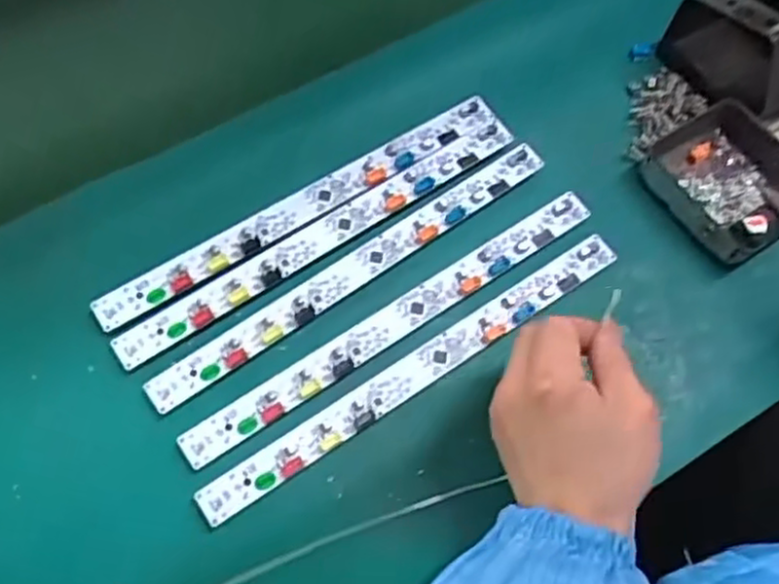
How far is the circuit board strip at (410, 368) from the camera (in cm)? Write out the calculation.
Opposite edges: (200, 514), (609, 249)
True size ≈ 28.8 cm
Apparent size = √((609 - 200)² + (514 - 249)²) = 487 px
Focal length ≈ 730 px
Depth = focal length · true size / apparent size = 730 · 28.8 / 487 = 43.2 cm
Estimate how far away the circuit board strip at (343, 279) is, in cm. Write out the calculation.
Opposite edges: (149, 402), (537, 156)
True size ≈ 28.6 cm
Apparent size = √((537 - 149)² + (402 - 156)²) = 459 px
Depth = focal length · true size / apparent size = 730 · 28.6 / 459 = 45.5 cm
